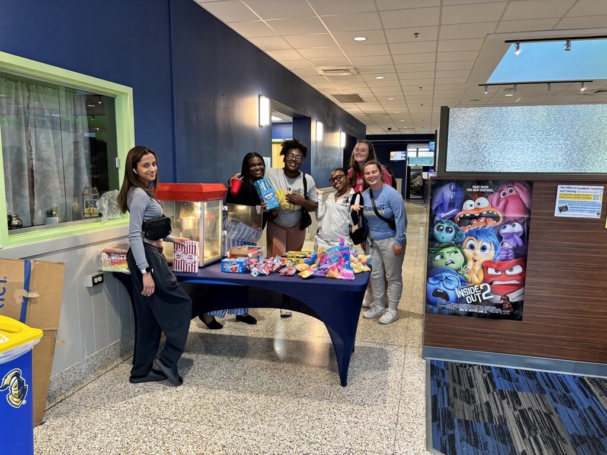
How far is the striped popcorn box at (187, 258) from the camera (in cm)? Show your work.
Endpoints: (186, 241), (186, 272)
Actual span ≈ 21.0 cm
Apparent span = 272 - 241 = 31 px
Focal length ≈ 440 px
Depth = focal length · actual span / apparent span = 440 · 21.0 / 31 = 298.1 cm
